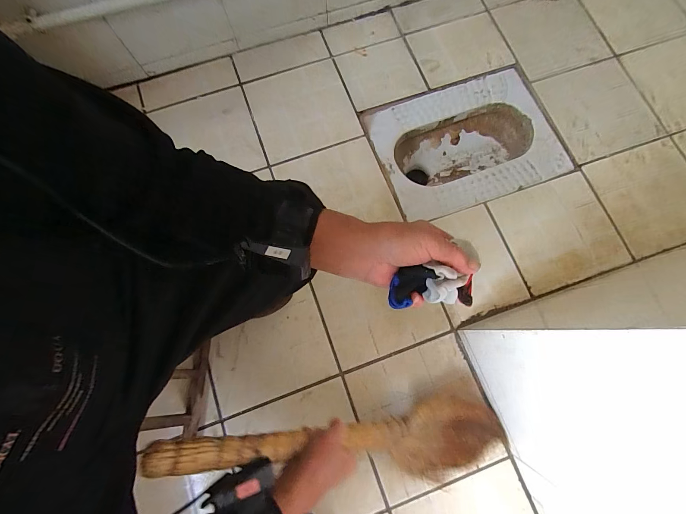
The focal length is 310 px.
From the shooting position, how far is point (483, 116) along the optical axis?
3.359 ft

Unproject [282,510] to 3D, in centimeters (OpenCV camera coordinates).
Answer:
(-7.2, 30.2, 36.7)

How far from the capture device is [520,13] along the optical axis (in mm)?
1056

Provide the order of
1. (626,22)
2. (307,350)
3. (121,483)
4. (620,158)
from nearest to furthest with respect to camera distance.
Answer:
(121,483) → (307,350) → (620,158) → (626,22)

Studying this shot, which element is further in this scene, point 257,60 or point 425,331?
point 257,60

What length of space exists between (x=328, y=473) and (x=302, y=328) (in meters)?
0.41

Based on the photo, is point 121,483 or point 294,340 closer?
point 121,483

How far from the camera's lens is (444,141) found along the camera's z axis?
1052 millimetres

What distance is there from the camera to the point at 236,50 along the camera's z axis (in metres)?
1.00

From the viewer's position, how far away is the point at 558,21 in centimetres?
103.6

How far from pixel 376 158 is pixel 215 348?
0.69 meters

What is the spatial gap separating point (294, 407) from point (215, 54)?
1092 millimetres

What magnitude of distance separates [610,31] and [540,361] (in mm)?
1137

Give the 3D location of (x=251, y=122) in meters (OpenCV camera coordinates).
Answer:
(-0.283, -0.414, 0.951)

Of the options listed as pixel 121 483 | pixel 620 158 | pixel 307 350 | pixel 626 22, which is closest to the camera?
pixel 121 483

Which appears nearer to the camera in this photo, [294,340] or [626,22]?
[294,340]

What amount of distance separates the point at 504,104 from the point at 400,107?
32.7 centimetres

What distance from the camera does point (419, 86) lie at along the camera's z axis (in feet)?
3.24

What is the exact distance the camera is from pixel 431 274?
1.086 ft

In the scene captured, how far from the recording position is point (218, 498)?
1.142 ft

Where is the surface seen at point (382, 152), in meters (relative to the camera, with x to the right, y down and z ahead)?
(0.128, -0.344, 1.010)

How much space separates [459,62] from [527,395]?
39.04 inches

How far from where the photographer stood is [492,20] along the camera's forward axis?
102.3cm
